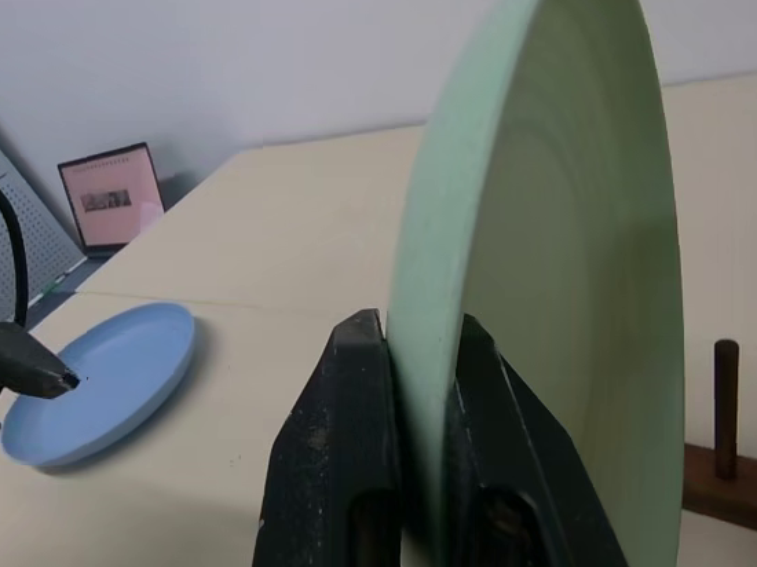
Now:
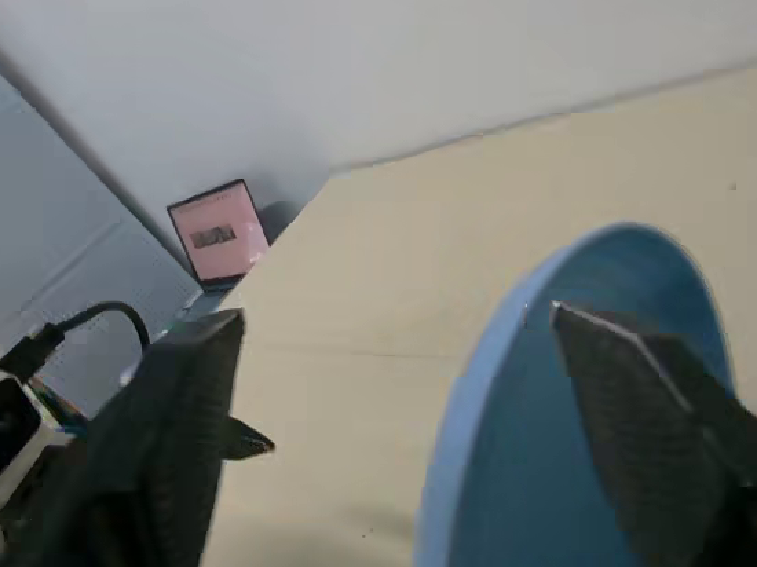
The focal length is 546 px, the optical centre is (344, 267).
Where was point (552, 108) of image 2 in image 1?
hidden
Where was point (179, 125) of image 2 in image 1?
[82, 79]
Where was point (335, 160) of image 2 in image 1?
[242, 136]
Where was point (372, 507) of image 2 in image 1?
[240, 442]
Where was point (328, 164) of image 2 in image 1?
[235, 139]
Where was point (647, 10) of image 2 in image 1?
hidden
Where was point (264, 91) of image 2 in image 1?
[178, 55]
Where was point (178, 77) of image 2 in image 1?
[87, 27]
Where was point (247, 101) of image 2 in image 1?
[158, 63]
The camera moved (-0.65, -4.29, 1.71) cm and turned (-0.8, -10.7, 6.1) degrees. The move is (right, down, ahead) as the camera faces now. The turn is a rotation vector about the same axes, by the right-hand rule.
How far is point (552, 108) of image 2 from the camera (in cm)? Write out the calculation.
Match in image 1: hidden, so can't triangulate
Estimated depth ~ 64.9 cm
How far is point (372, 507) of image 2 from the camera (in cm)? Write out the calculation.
Match in image 1: (240, 442)
Lens distortion: small
Corrected for the turn = (240, 442) rotated by (0.8, 10.7, -6.1) degrees = (362, 436)
Shift in y = 436 - 507 = -71 px
Pixels from centre = 436 - 267 = 169 px
Depth = (focal length * move down - pixels from centre * move ahead) / shift = (546 * (-4.29) - 169 * 1.71) / (-71) = (-2342.34 - 288.99) / (-71) = -2631.33 / (-71) = 37.1 cm
